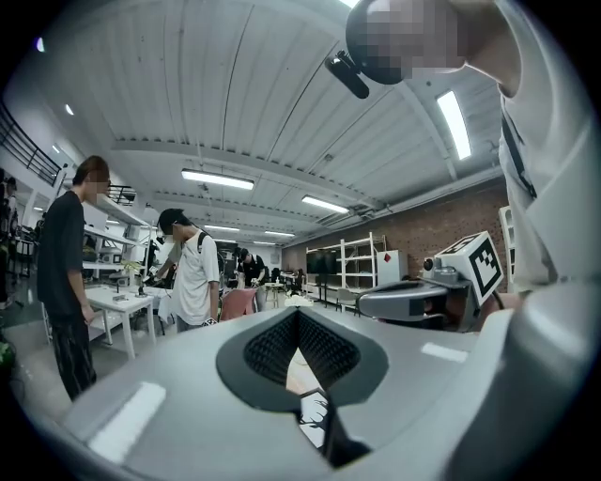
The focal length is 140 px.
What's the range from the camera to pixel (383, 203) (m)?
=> Roughly 3.656 m
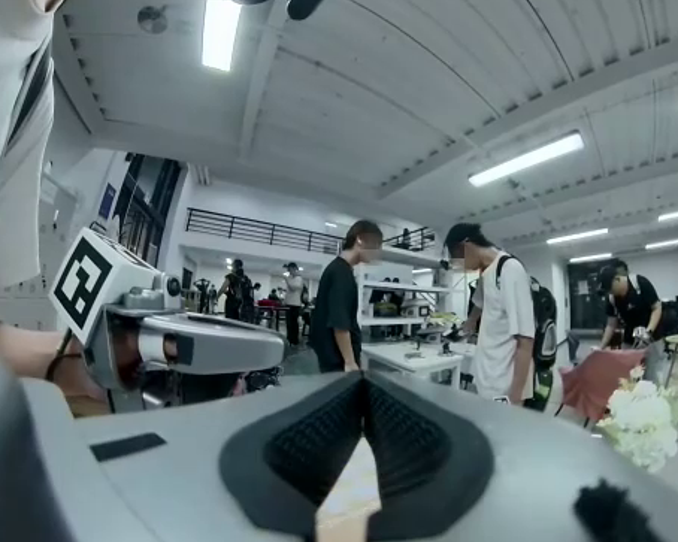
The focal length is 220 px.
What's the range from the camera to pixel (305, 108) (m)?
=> Roughly 1.886 m
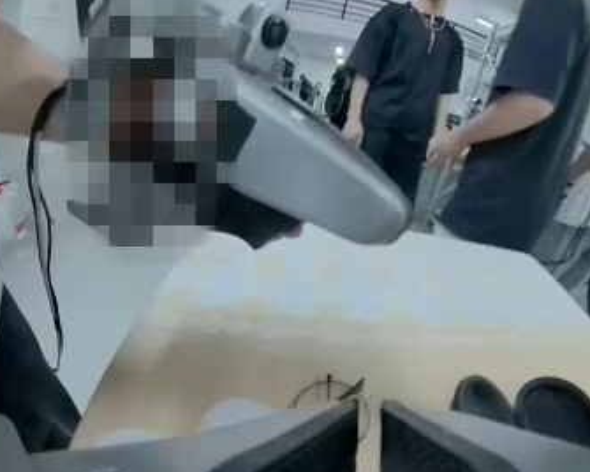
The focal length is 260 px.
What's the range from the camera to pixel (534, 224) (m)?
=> Roughly 0.505 m
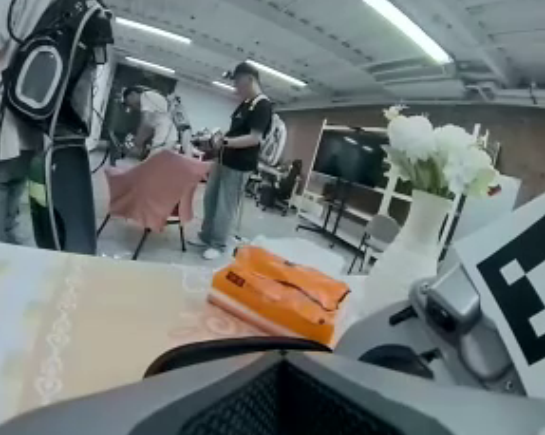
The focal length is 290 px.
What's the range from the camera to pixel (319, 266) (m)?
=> Roughly 0.336 m
